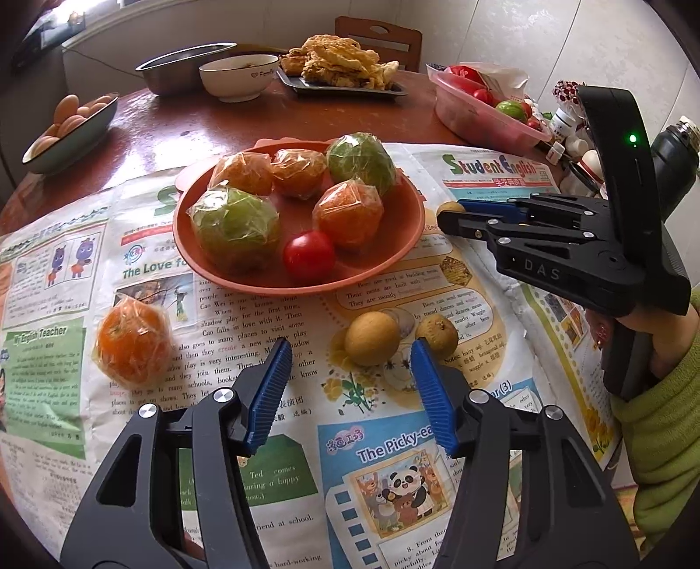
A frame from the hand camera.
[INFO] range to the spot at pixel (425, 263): 177 mm
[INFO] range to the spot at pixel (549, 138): 268 mm
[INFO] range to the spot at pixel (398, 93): 346 mm
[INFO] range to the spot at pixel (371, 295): 156 mm
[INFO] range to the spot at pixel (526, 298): 179 mm
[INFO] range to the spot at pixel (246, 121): 257 mm
